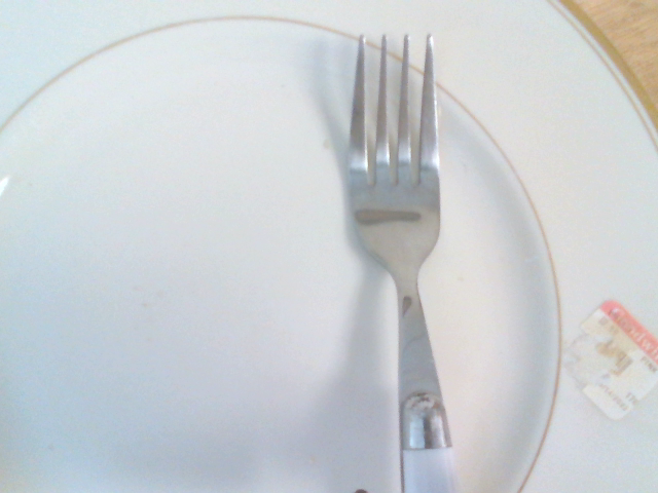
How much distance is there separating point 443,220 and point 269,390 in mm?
72

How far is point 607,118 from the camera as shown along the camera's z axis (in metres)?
0.181

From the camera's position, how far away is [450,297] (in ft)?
0.610

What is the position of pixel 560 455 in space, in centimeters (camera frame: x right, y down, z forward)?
(6.4, 6.0, 17.5)

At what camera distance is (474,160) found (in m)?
0.185

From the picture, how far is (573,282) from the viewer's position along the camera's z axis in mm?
181

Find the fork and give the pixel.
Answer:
[396,204]

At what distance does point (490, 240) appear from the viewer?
18.6 cm

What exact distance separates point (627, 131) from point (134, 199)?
0.469ft

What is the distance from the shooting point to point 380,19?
0.183 metres

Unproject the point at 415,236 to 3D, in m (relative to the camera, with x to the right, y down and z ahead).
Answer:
(0.025, -0.001, 0.183)

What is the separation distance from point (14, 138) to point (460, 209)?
0.422 ft

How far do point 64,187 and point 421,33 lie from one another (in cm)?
11.2

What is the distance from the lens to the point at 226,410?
176 millimetres

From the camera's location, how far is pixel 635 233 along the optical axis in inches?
7.08
